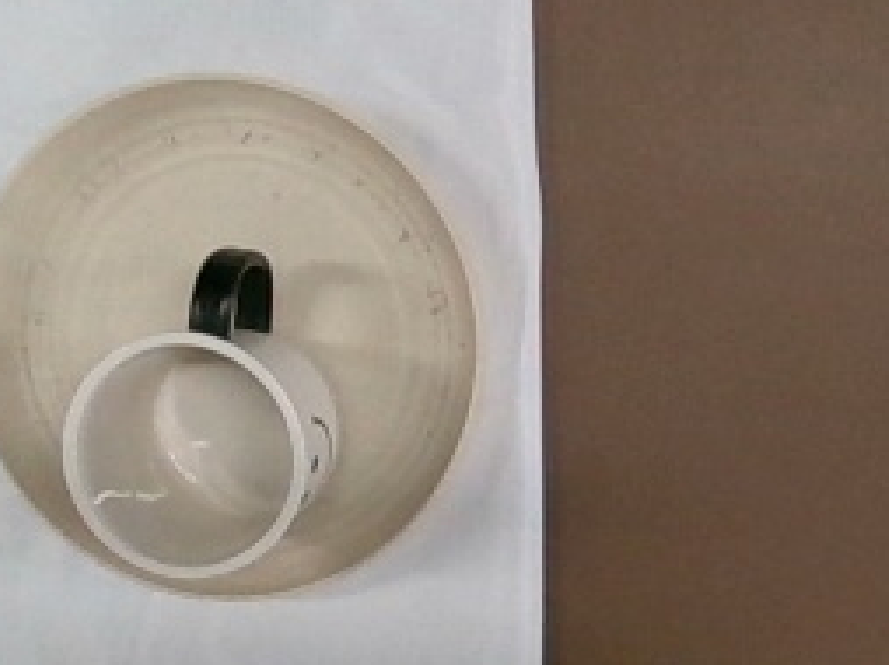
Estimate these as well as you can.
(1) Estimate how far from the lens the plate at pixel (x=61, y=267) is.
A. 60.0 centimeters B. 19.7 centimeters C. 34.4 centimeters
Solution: A.
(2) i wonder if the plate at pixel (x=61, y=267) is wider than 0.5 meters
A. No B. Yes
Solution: A.
